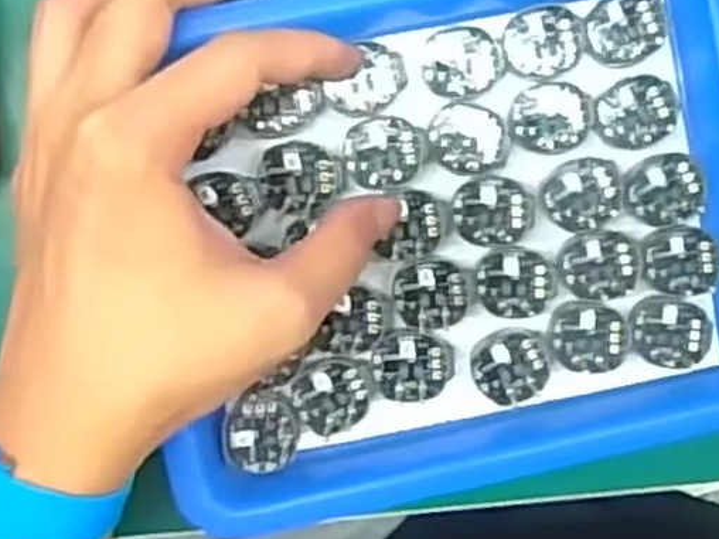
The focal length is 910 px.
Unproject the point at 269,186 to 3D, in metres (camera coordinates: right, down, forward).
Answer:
(-0.030, -0.029, 0.316)

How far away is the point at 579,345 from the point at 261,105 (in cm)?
13.8

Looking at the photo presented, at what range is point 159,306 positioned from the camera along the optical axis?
256 millimetres

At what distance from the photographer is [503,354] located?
320 millimetres

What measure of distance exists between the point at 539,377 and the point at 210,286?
0.412 ft

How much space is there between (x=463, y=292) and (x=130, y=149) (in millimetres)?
124

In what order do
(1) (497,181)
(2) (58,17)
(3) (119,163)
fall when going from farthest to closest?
(1) (497,181) > (2) (58,17) > (3) (119,163)

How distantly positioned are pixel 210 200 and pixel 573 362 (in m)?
0.137

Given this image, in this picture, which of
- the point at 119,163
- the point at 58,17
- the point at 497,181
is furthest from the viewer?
the point at 497,181

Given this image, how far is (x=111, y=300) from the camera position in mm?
256

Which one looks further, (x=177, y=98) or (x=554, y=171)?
(x=554, y=171)

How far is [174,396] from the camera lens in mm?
262

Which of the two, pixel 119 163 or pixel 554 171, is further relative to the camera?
pixel 554 171

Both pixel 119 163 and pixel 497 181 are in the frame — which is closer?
pixel 119 163

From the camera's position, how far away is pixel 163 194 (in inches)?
9.99

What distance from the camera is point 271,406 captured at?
0.324 metres

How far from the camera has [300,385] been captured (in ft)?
1.058

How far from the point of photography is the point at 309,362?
1.054ft

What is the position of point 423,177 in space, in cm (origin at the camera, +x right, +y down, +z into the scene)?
(2.3, -3.2, 31.5)

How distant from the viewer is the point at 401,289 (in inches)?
12.50

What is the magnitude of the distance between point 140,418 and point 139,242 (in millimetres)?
48

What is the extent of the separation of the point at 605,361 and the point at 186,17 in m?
0.181

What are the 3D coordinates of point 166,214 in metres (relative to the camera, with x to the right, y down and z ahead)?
(-0.051, -0.015, 0.255)
